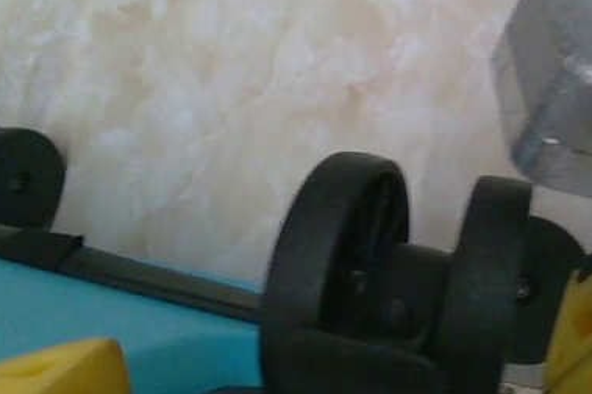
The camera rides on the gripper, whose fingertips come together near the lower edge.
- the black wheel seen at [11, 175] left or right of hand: Left
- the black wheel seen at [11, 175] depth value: 31.6 centimeters
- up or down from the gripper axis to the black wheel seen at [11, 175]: Down
